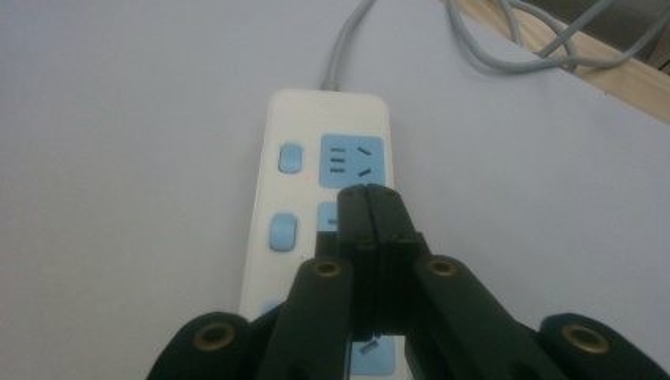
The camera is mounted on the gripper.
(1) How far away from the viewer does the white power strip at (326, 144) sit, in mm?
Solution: I'd estimate 188 mm.
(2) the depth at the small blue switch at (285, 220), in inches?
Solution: The small blue switch at (285, 220) sits about 6.4 in away.
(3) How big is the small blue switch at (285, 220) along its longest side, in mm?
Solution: It comes to about 18 mm.
